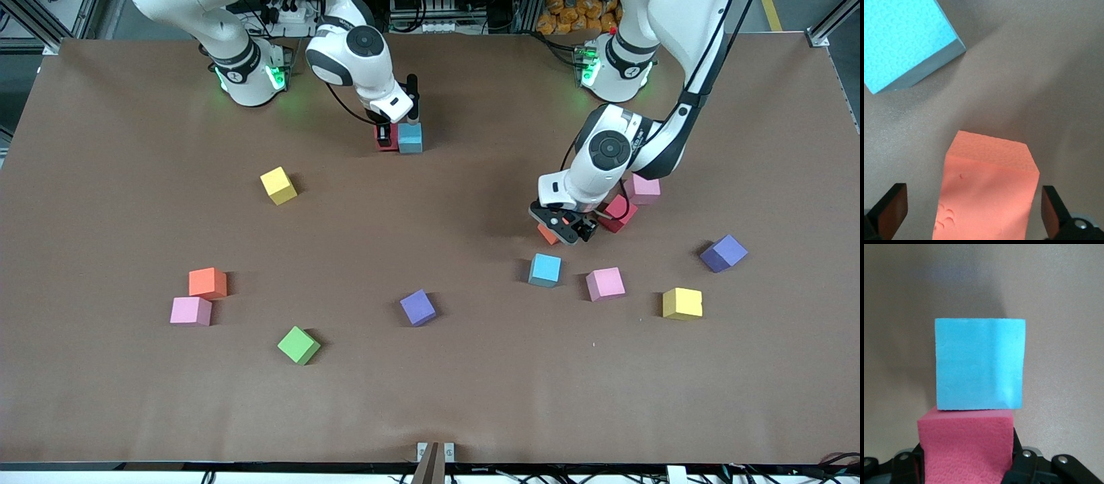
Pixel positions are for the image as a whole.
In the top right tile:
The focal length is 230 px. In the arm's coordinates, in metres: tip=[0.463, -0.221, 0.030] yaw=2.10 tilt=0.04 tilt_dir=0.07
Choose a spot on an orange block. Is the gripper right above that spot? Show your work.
Orange block: at (987, 196)
Where the gripper would land: (974, 196)
Error right in the picture ≈ 0.010 m
Error up in the picture ≈ 0.011 m
Picture right, in the arm's axes = (cos(yaw), sin(yaw)) = (cos(2.10), sin(2.10)) = (-0.505, 0.863)
Picture up, in the arm's axes = (-sin(yaw), cos(yaw)) = (-0.863, -0.505)
Move = error right × picture right + error up × picture up = 0.010 × (-0.505, 0.863) + 0.011 × (-0.863, -0.505) = (-0.015, 0.003) m
Target = tip + move = (0.463, -0.221) + (-0.015, 0.003) = (0.448, -0.218) m
Length of the move = √((-0.015)² + 0.003²) = 0.015 m
Lined up (within 0.02 m)? 0.015 < 0.02, so yes
